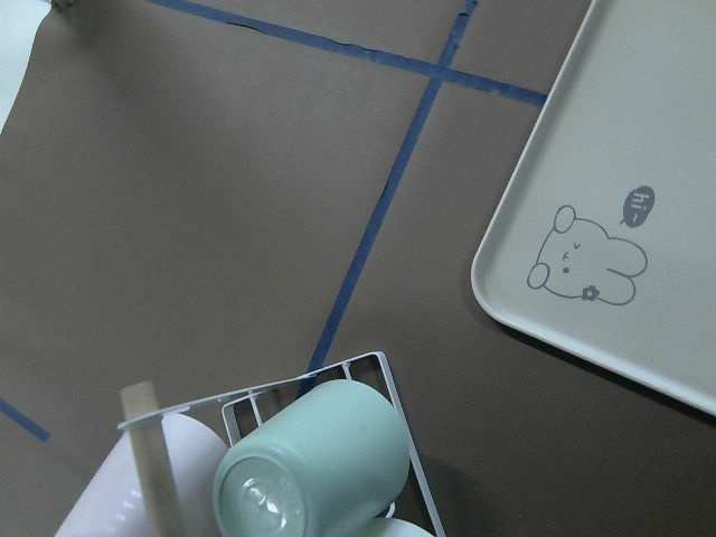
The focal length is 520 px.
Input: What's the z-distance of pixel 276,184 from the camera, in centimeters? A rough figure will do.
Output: It's 40 centimeters away.
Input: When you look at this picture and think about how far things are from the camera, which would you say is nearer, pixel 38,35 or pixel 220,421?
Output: Pixel 220,421, by the look of it.
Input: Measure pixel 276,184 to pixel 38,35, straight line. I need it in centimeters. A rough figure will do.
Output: roughly 32 centimeters
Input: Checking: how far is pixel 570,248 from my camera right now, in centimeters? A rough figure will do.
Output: Looks like 32 centimeters.
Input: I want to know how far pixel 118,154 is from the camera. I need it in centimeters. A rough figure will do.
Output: 46 centimeters or so.
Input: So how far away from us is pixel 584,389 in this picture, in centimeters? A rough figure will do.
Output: It's about 31 centimeters away.
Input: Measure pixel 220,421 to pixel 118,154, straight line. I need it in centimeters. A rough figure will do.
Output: Approximately 25 centimeters.
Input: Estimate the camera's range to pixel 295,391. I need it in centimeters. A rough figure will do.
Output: I'd estimate 39 centimeters.
